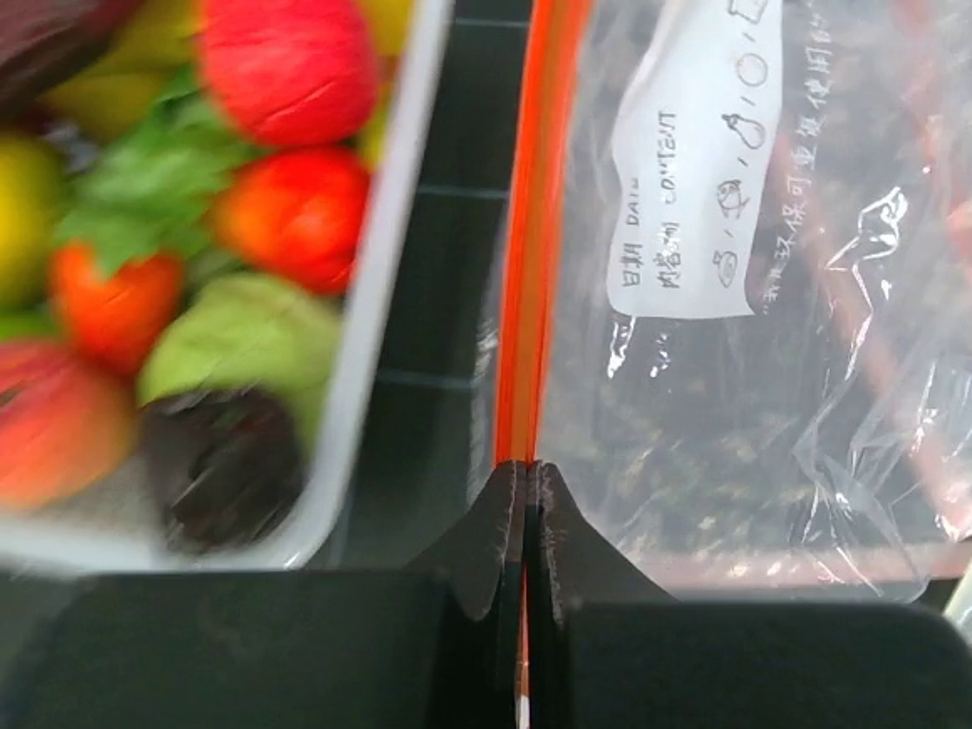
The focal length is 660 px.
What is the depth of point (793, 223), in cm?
31.8
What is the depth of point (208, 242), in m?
0.258
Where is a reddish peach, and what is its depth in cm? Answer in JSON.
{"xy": [69, 419], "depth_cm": 23.8}
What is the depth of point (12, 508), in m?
0.242
